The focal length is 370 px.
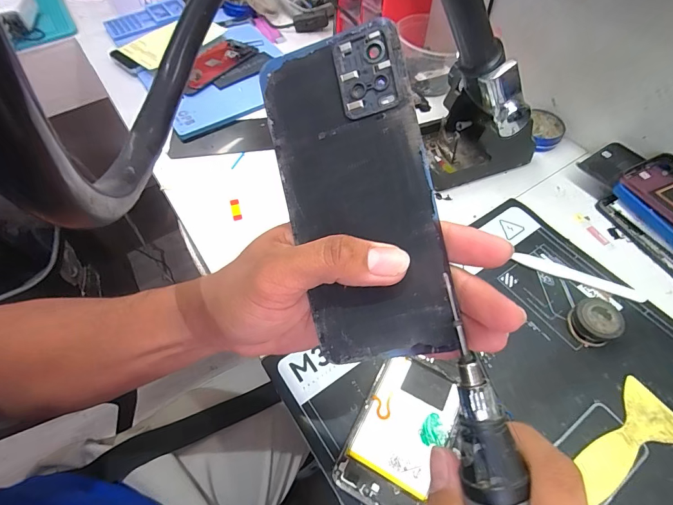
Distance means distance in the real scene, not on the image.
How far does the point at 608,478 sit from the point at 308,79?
13.82 inches

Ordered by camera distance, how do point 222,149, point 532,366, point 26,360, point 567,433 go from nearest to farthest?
point 26,360 < point 567,433 < point 532,366 < point 222,149

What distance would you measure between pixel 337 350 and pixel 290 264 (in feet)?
0.181

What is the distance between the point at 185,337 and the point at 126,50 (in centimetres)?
59.2

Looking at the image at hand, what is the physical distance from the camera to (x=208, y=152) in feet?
1.592

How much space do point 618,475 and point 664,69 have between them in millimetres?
401

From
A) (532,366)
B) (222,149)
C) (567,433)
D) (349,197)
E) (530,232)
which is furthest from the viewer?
(222,149)

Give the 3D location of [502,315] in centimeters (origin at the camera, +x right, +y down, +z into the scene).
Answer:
(7.0, 2.7, 15.6)

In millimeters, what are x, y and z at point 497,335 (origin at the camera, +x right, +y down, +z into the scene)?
(70, 36, 162)

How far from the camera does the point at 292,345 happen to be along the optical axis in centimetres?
22.6

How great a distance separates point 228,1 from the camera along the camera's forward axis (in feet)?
2.255

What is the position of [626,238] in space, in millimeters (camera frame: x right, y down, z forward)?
(321, -16, 408)

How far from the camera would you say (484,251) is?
0.536 ft

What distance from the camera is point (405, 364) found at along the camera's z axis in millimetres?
319

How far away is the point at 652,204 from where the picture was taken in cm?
38.0

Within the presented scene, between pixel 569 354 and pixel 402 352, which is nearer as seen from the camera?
pixel 402 352

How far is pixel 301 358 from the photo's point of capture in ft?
1.098

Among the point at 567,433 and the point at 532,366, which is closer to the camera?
the point at 567,433

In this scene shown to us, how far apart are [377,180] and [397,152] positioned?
1.6cm

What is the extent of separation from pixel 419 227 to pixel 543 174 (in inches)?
14.90

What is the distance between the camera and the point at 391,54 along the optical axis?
0.568 ft

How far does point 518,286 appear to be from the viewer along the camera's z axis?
374 millimetres

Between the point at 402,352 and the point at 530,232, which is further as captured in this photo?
the point at 530,232
